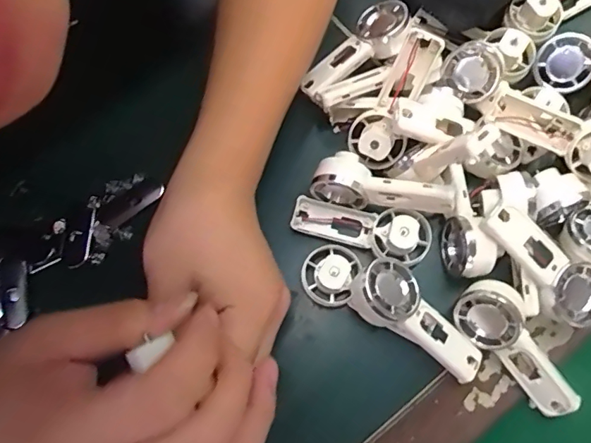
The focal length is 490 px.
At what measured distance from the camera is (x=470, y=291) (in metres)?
0.307

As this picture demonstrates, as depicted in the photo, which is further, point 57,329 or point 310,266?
point 310,266

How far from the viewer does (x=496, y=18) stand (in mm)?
370

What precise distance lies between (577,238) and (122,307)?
0.892ft

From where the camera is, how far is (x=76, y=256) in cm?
35.5

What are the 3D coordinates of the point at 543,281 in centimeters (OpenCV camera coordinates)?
(15.2, 3.7, 30.2)

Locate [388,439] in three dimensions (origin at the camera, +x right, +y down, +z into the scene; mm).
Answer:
(60, 139, 314)

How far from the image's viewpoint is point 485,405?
31.5 centimetres

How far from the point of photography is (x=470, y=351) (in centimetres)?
31.0

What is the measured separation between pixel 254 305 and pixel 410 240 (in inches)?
4.52

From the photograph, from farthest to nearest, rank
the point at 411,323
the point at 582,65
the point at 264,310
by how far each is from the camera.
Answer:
the point at 582,65 → the point at 411,323 → the point at 264,310

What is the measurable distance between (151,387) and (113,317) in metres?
0.049

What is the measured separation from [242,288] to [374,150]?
5.28 inches

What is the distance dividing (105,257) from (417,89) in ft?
0.820

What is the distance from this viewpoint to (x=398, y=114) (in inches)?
12.32

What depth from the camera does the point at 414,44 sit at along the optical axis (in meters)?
0.323

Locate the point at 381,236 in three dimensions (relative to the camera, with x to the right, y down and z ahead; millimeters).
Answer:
(58, 10, 333)

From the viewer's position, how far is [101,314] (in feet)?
0.738

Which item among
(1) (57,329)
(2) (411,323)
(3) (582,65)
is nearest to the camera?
(1) (57,329)

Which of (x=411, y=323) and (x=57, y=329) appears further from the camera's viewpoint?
(x=411, y=323)

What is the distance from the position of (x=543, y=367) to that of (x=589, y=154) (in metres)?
0.134

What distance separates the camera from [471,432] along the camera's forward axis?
31.0 cm

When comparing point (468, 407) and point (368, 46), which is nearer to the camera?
point (468, 407)
